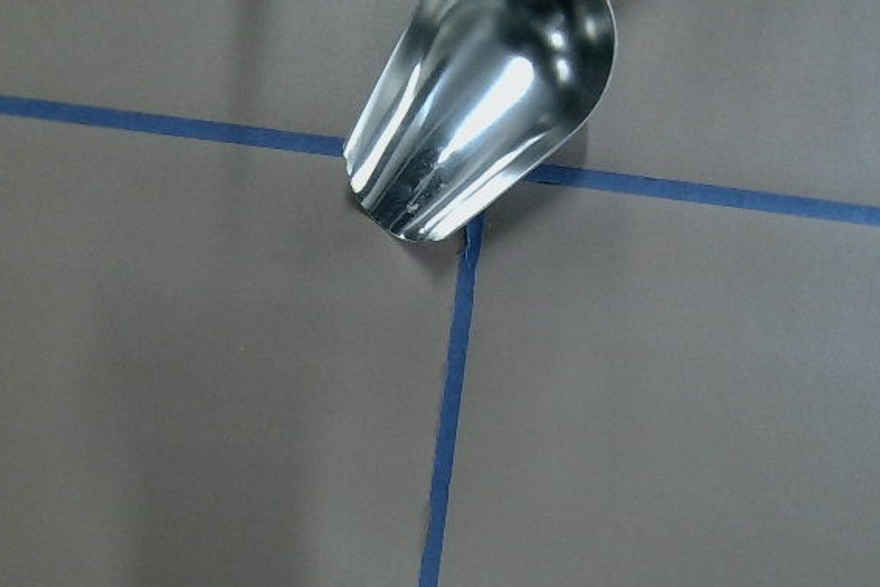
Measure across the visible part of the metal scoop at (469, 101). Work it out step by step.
Real size ≈ 9.0 cm
Edge pixels: (390, 60), (557, 147)
Size in pixels = √((557 - 390)² + (147 - 60)²) = 188 px
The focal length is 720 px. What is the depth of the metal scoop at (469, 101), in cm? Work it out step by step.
Distance from the camera = focal length × real size / size in pixels = 720 × 9.0 / 188 = 34.5 cm
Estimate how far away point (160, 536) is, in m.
0.375
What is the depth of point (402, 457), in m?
0.375
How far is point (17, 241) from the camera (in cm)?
37.3
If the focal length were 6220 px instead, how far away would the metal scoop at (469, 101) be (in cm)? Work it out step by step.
Distance from the camera = focal length × real size / size in pixels = 6220 × 9.0 / 188 = 297.8 cm
